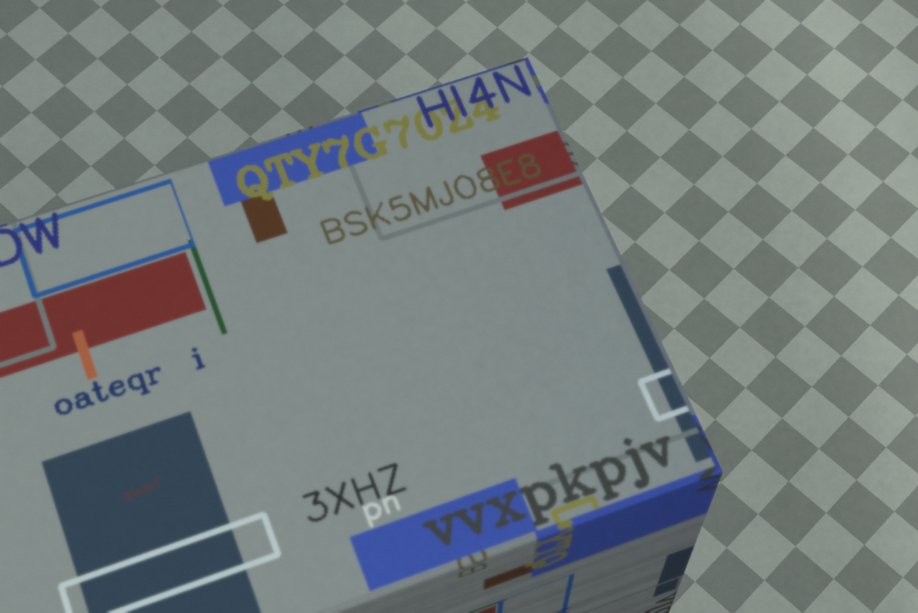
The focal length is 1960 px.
In terms of distance to the camera, which is greater: the point at x=260, y=239 or the point at x=677, y=600?
A: the point at x=260, y=239
B: the point at x=677, y=600
B
I need to know if the point at x=324, y=576 is closer than 500 millimetres to the camera.
A: No
B: Yes
B
Which of the two, the point at x=667, y=571 or the point at x=393, y=525, is further from the camera?
A: the point at x=667, y=571
B: the point at x=393, y=525
A
How far are the point at x=393, y=525 and the point at x=260, y=239 from each other?
A: 20 millimetres
B: 29 millimetres
C: 13 millimetres
D: 42 millimetres
D
How far does the camera sit from the point at x=594, y=517?
A: 124 millimetres
B: 234 millimetres
C: 439 millimetres
B
How far does the camera sit from the point at x=442, y=453?
A: 379 millimetres
B: 236 millimetres
B
Distance between the point at x=667, y=571 and the point at x=442, y=453 please
A: 47 millimetres
B: 15 millimetres
C: 27 millimetres
D: 84 millimetres
A
